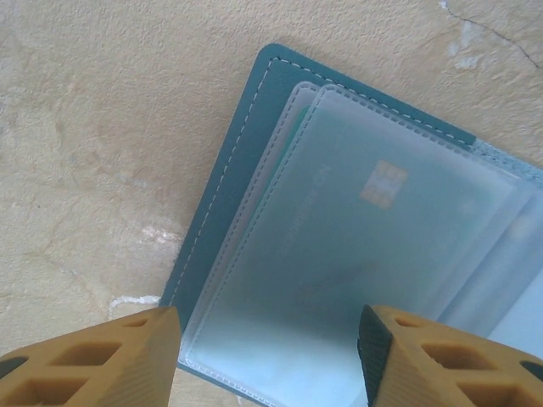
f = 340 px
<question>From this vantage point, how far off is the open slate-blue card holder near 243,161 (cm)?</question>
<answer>9.5 centimetres.</answer>
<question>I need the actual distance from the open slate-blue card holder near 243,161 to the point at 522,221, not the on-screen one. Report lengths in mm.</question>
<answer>78 millimetres.</answer>
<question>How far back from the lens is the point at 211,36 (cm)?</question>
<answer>8.9 centimetres.</answer>
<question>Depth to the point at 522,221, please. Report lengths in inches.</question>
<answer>3.5 inches.</answer>
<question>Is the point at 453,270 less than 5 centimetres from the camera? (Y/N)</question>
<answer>N.</answer>
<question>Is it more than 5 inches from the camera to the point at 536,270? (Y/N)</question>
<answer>N.</answer>
